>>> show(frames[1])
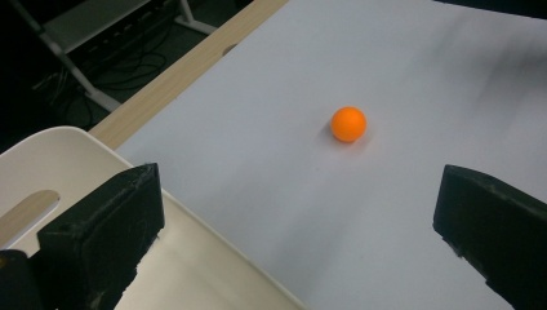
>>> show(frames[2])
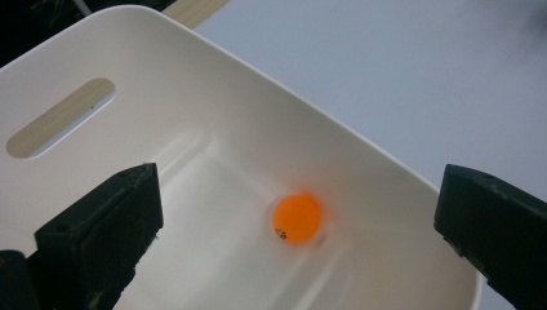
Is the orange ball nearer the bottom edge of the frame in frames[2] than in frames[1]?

yes

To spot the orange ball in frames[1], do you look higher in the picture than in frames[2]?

yes

